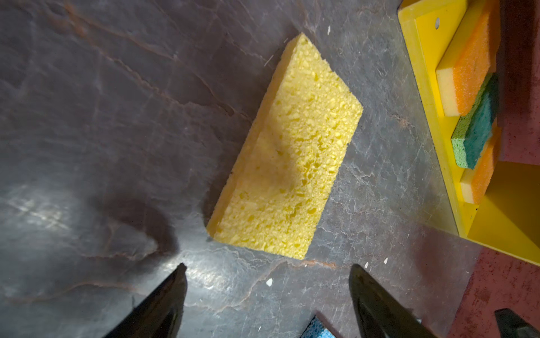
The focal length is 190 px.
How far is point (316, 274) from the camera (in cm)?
17.9
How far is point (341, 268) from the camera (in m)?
0.199
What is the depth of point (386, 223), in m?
0.236
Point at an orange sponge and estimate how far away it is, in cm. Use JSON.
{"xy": [475, 178], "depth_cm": 31.7}
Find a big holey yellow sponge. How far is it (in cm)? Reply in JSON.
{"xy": [278, 187], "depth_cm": 11.8}
